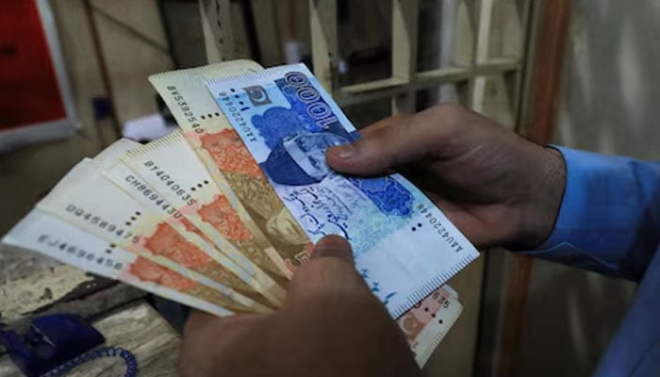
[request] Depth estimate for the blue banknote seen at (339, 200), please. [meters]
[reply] Estimated at 0.313 m.
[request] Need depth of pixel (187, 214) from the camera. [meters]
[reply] Somewhere near 0.282 m.
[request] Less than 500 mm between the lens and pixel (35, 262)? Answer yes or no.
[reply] yes
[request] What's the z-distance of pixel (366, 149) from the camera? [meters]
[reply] 0.316 m from the camera.
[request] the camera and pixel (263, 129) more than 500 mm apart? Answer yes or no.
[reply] no
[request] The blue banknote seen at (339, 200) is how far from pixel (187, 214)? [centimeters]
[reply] Roughly 7.6 cm.
